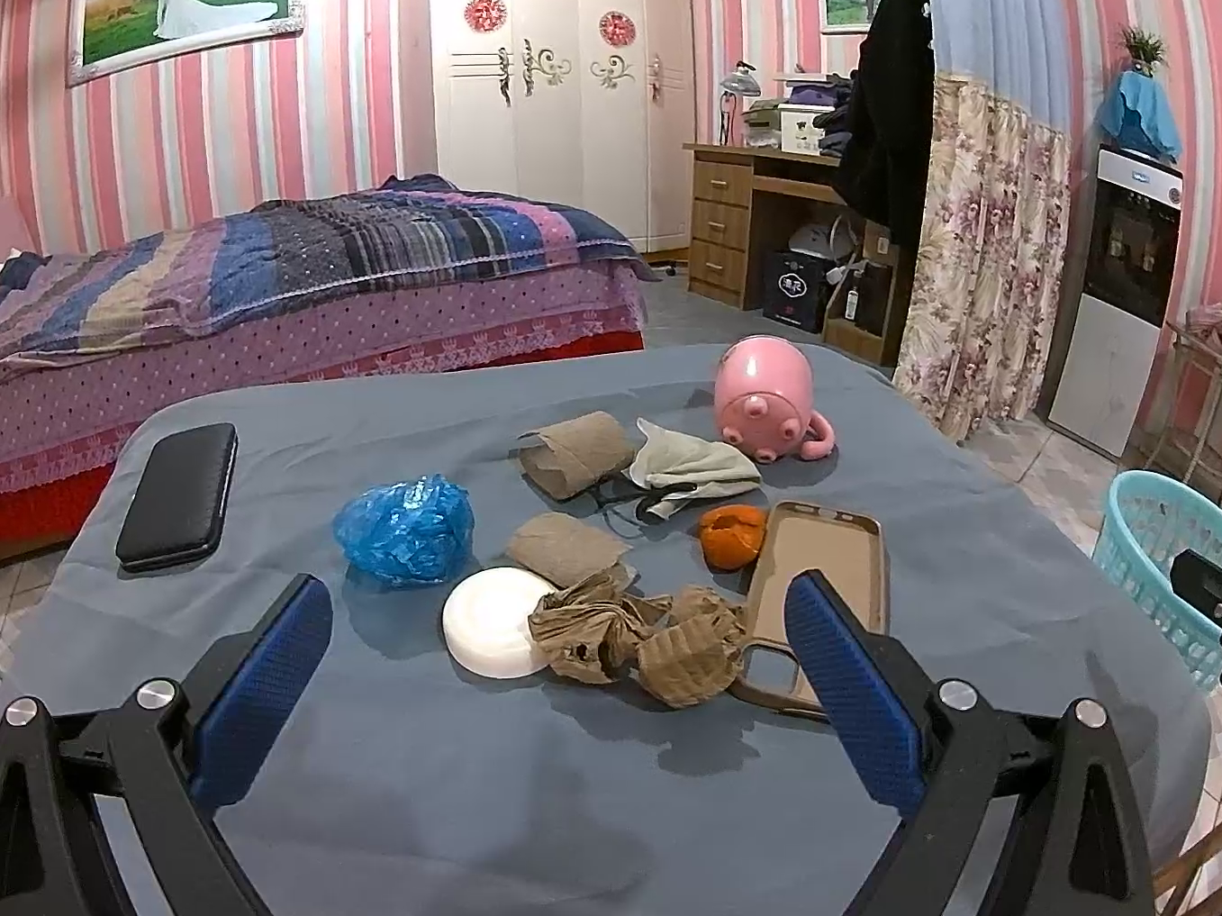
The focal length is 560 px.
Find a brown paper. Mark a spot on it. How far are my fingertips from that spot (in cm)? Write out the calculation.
Where the fingertips would meet: pixel (553, 568), depth: about 13.1 cm
Brown paper: pixel (587, 449), depth: about 35.1 cm
Forward = object depth - fingertip depth = 35.1 - 13.1 = 22.0 cm
Right of the fingertips: about 2.1 cm
Down from the fingertips: about -1.8 cm
Distance = sqrt(forward^2 + right^2 + down^2) = sqrt(22.0^2 + 2.1^2 + (-1.8)^2) = 22.2 cm
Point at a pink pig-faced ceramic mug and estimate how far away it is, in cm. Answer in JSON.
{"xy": [767, 413], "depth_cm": 36.1}
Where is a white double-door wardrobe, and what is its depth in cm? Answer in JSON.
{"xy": [547, 39], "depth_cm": 230.5}
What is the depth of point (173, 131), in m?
2.082
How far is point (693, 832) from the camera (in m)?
0.164
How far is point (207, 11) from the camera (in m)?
1.846
